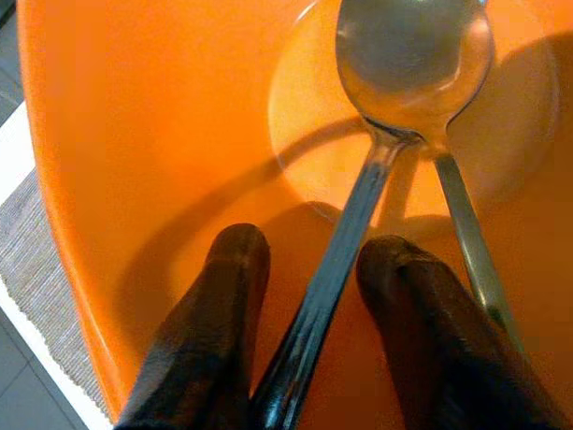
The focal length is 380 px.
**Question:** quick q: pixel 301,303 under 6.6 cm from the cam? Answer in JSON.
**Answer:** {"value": false}

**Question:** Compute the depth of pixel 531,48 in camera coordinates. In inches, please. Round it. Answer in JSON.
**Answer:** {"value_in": 5}

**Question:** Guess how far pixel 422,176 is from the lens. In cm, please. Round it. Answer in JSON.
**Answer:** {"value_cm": 12}

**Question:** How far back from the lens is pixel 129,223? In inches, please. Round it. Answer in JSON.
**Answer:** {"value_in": 4}

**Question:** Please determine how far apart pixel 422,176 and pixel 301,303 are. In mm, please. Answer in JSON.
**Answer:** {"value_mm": 61}

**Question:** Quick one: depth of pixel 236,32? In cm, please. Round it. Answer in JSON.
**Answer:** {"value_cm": 13}

